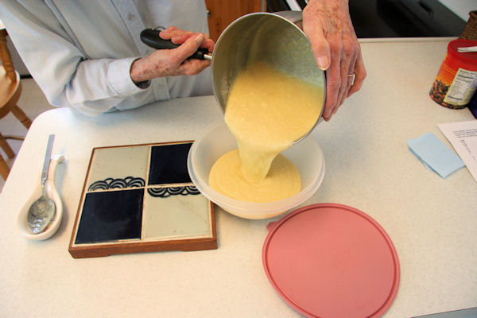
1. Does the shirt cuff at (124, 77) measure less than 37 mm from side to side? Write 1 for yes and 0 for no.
0
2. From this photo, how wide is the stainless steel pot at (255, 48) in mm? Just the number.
209
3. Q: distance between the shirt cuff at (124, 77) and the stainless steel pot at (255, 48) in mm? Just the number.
252
